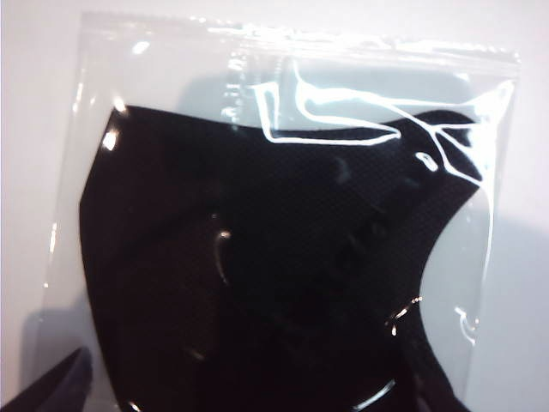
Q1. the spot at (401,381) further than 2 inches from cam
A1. yes

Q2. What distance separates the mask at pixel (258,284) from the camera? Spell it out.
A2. four inches

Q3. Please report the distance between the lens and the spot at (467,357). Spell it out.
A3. four inches

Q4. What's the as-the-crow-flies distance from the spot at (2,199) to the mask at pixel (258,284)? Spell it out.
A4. three inches

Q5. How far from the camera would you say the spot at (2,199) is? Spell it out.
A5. four inches

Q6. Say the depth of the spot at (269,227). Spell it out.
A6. four inches

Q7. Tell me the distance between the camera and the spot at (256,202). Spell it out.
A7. four inches

